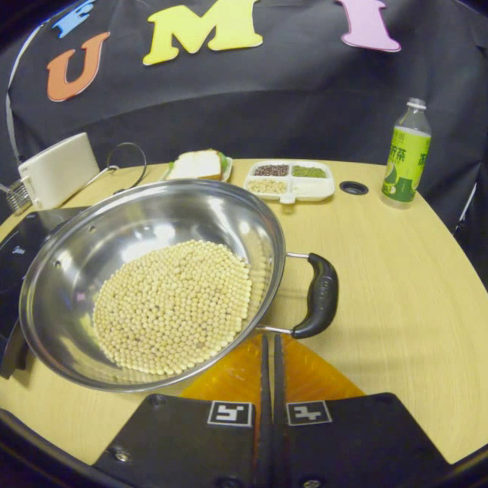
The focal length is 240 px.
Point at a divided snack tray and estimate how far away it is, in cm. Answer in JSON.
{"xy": [304, 189], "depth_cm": 38.9}
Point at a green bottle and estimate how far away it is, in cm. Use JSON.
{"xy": [413, 129], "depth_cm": 25.9}
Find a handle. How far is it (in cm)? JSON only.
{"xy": [313, 325], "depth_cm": 14.0}
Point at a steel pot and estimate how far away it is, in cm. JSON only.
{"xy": [164, 213], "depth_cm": 27.5}
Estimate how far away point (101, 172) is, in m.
0.541
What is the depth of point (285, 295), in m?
0.235
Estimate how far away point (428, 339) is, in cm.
17.6
